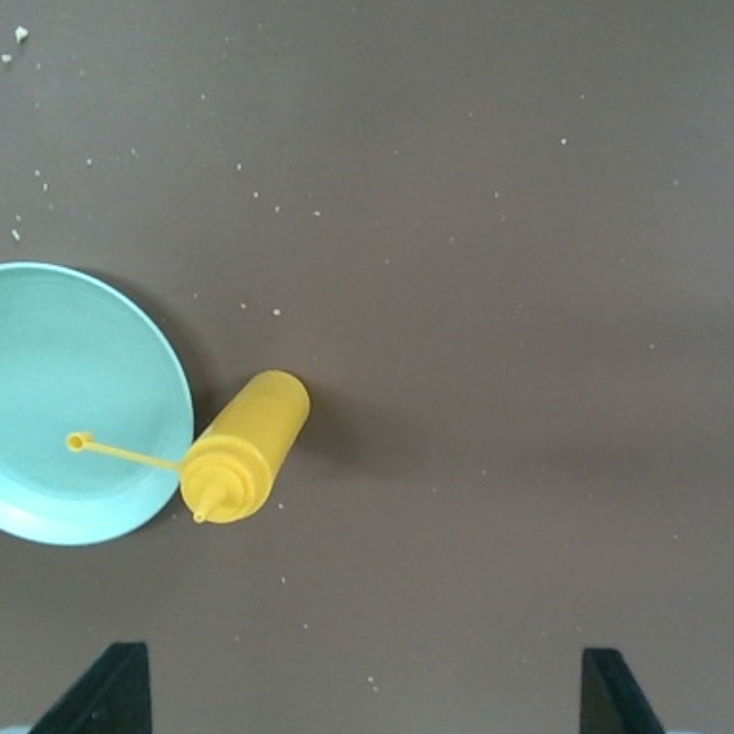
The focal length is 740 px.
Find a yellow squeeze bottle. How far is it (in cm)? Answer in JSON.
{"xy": [234, 459], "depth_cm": 36.9}
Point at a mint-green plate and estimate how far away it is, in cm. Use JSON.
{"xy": [27, 355], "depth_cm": 50.1}
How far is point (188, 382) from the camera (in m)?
0.507
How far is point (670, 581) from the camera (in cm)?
54.3
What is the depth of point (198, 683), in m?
0.579
